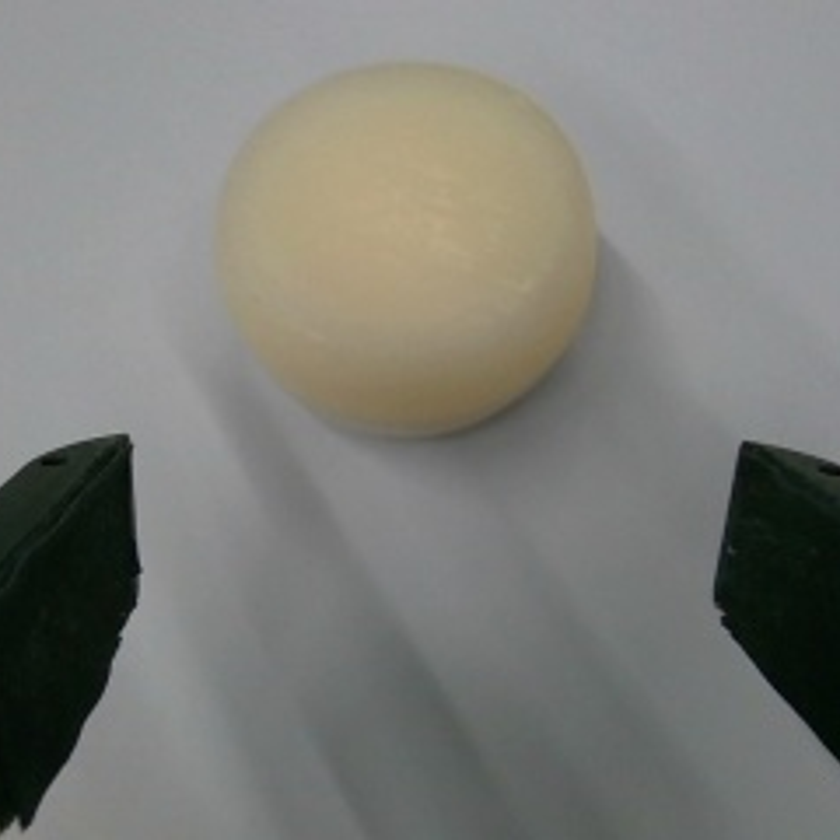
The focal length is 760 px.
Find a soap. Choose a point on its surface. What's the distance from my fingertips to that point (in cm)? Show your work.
Where the fingertips would meet: at (412, 463), depth ≈ 11.2 cm
Soap: at (418, 327), depth ≈ 12.1 cm
Ahead = object depth - fingertip depth = 12.1 - 11.2 = 0.9 cm
Right of the fingertips ≈ 0.2 cm
Down from the fingertips ≈ -2.1 cm
Total distance = √(ahead² + right² + down²) = √(0.9² + 0.2² + (-2.1)²) = 2.3 cm
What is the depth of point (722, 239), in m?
0.15
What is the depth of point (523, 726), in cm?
12.4
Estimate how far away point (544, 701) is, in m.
0.12
